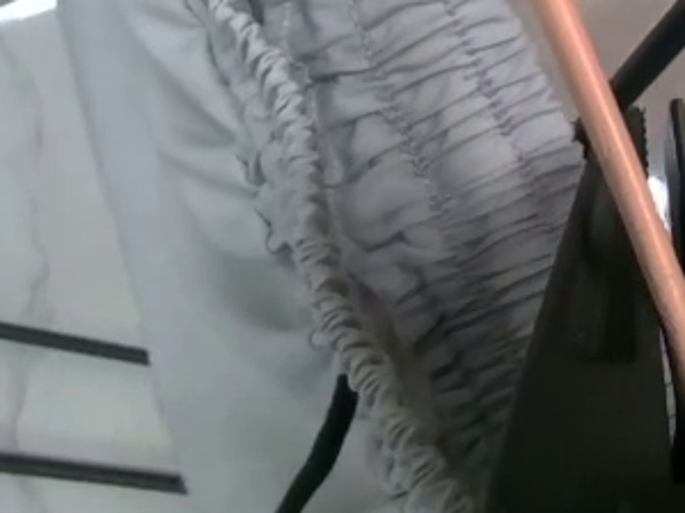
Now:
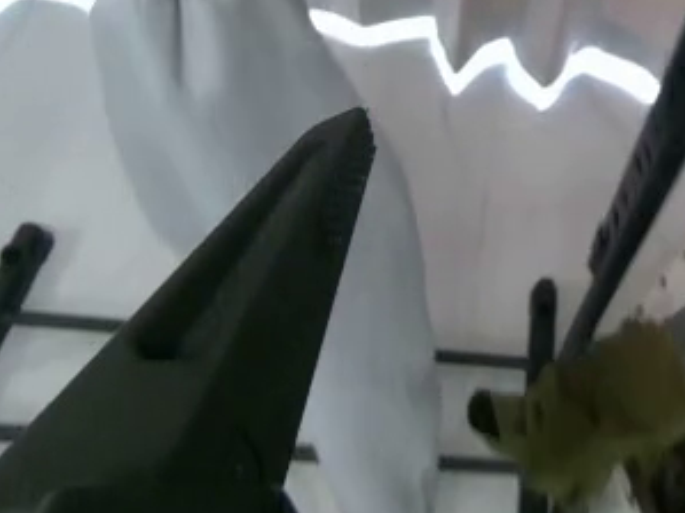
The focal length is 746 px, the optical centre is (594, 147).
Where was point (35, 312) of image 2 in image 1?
out of view
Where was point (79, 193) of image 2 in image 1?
out of view
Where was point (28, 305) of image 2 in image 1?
out of view
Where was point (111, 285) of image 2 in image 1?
out of view
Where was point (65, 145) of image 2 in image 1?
out of view
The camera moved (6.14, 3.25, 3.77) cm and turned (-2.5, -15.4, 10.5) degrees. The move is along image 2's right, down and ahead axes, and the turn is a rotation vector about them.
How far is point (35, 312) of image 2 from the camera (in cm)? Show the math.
In image 1: out of view, so can't triangulate
Estimated depth ≈ 94.0 cm
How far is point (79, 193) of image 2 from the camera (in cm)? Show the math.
In image 1: out of view, so can't triangulate
Estimated depth ≈ 103.6 cm
